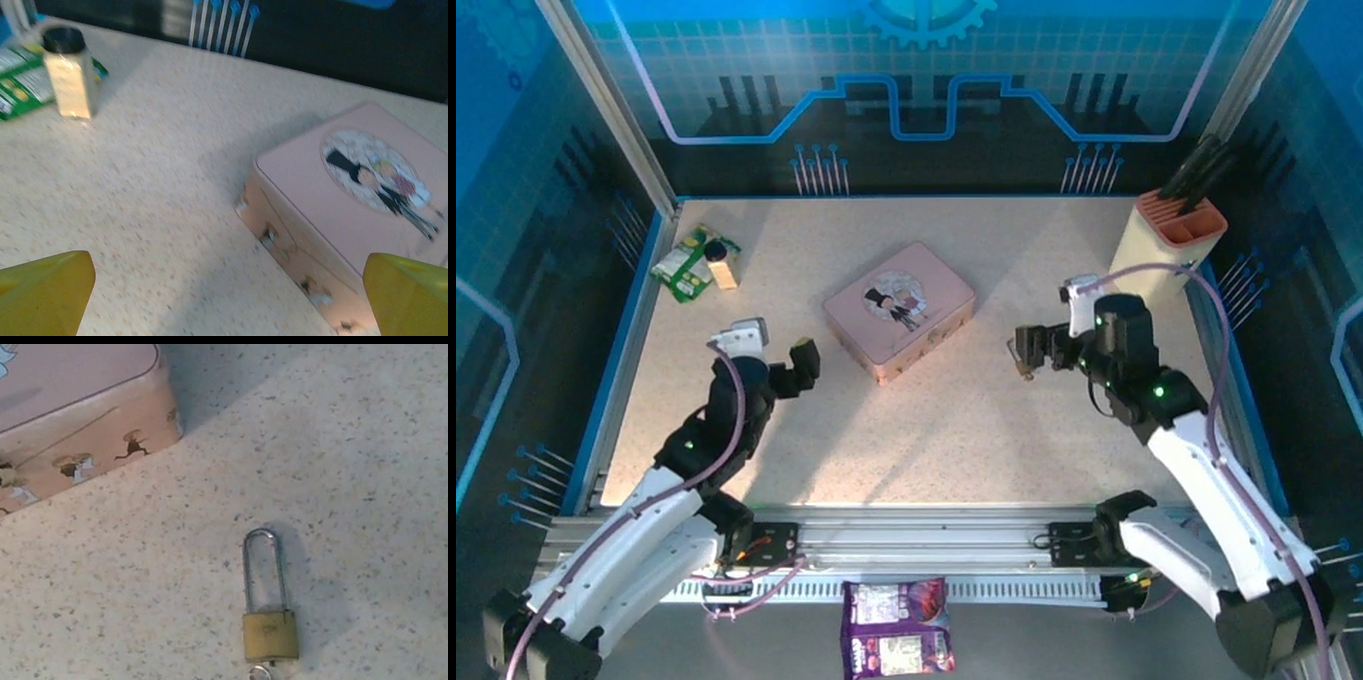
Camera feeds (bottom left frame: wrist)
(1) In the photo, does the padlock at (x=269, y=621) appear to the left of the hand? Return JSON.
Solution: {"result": false}
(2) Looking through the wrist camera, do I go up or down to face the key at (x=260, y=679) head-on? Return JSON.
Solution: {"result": "down"}
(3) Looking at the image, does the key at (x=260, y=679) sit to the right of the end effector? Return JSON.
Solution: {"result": true}
